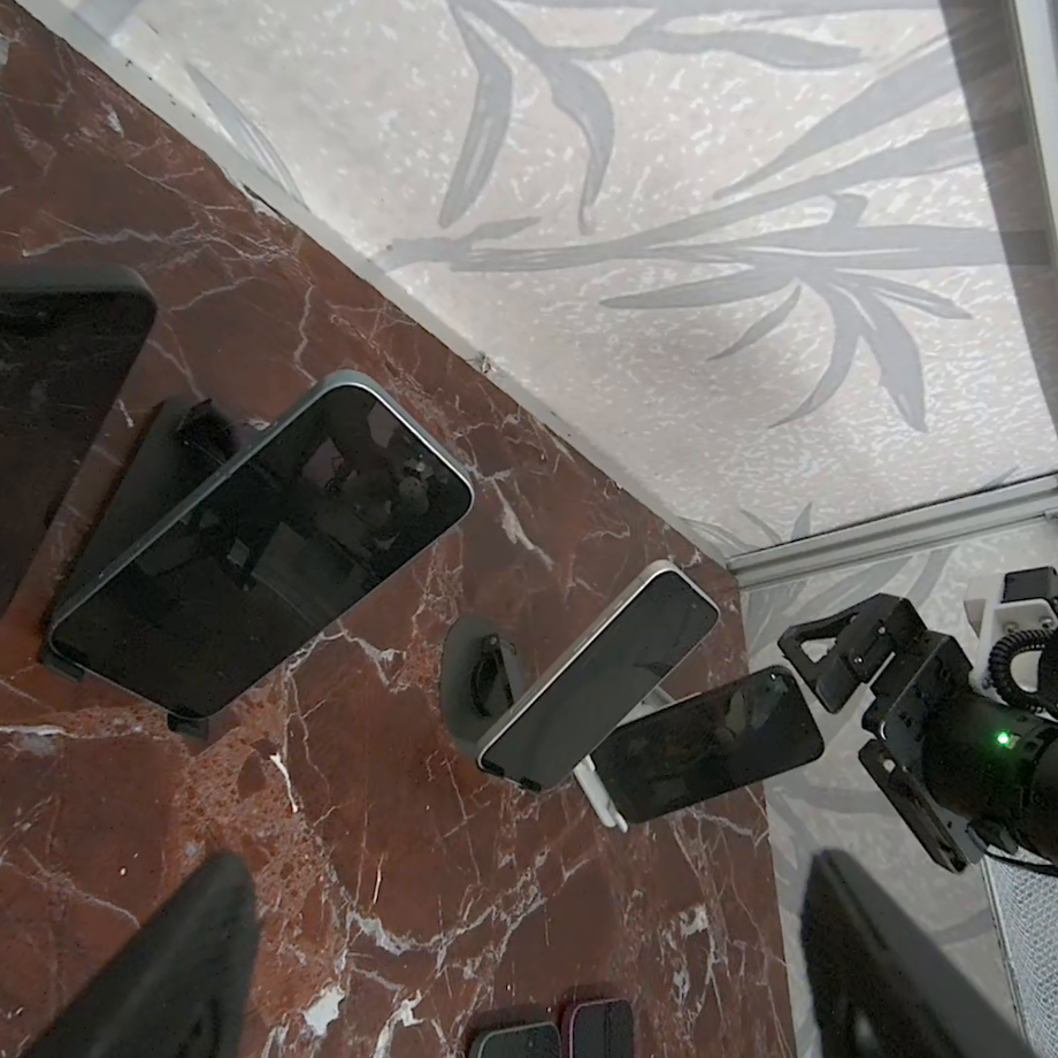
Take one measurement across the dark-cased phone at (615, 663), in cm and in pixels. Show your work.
Real size ≈ 14.5 cm
Edges: (503, 776), (694, 585)
Apparent size = √((694 - 503)² + (776 - 585)²) = 270 px
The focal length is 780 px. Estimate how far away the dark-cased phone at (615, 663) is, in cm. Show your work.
Distance = focal length · real size / apparent size = 780 · 14.5 / 270 = 41.9 cm
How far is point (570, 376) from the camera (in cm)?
65.8
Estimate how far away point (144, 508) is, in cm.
32.5
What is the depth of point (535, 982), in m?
0.450
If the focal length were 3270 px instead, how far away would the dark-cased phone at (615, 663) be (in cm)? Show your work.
Distance = focal length · real size / apparent size = 3270 · 14.5 / 270 = 175.6 cm
